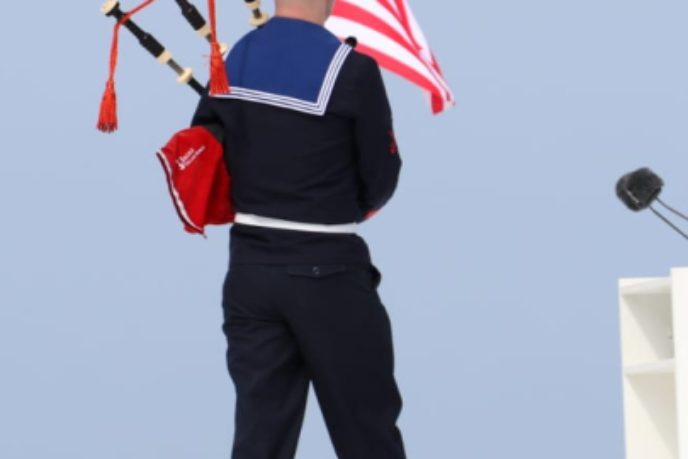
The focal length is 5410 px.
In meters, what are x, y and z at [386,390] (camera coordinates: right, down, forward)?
(0.13, 0.47, 15.96)

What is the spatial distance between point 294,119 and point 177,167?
1.33 ft

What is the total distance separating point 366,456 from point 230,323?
589 millimetres

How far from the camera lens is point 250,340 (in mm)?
15901

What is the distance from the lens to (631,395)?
1812cm

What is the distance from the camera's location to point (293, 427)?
15887 mm

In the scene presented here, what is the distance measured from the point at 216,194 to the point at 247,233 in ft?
0.48

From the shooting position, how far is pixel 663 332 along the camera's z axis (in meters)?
18.0

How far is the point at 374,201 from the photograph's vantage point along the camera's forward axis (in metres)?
16.3

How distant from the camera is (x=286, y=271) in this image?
1585 cm

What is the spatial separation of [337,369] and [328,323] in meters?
0.14

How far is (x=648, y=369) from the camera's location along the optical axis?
17.5 m

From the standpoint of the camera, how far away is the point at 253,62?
16.1 m

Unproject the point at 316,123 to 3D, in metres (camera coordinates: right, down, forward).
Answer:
(-0.08, -0.31, 16.00)

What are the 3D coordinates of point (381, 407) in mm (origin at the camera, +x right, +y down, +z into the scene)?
(110, 522, 15942)

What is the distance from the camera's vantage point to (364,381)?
15.8 metres
